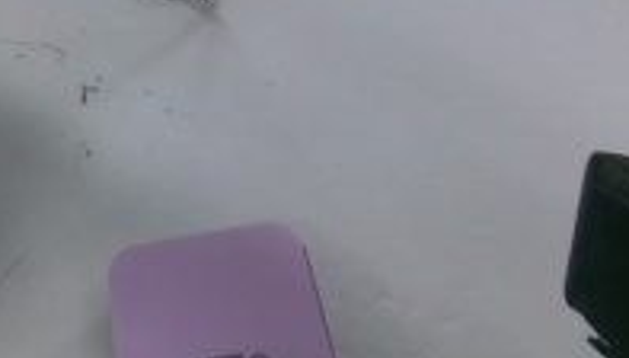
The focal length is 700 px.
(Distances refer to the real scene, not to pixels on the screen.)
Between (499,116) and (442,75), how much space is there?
0.024m

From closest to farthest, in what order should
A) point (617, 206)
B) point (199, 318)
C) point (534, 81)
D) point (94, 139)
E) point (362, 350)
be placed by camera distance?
point (617, 206), point (199, 318), point (362, 350), point (94, 139), point (534, 81)

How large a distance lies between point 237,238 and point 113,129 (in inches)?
2.86

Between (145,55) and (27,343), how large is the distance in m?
0.108

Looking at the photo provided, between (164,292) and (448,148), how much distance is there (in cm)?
11.0

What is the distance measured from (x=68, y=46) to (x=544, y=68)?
16.9cm

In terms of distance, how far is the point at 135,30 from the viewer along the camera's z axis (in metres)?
0.247

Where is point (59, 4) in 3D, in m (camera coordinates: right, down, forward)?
(-0.097, -0.066, 0.250)

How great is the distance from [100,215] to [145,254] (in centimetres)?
4.2

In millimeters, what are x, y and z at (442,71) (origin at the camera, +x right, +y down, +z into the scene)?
(43, -38, 250)

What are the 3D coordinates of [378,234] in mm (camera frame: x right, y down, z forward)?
(18, 16, 215)

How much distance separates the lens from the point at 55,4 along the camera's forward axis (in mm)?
250

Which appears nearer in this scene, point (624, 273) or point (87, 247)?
point (624, 273)

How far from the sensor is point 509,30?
0.865 feet

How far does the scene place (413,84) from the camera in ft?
0.808

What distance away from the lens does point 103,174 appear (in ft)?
0.703

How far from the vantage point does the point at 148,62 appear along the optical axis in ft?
0.787

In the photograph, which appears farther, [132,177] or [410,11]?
[410,11]

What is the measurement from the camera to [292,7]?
10.23 inches

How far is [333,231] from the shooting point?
213 millimetres

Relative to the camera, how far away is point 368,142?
232 millimetres

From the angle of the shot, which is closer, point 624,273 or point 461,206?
point 624,273

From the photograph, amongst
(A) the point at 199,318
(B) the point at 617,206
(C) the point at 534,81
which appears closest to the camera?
(B) the point at 617,206
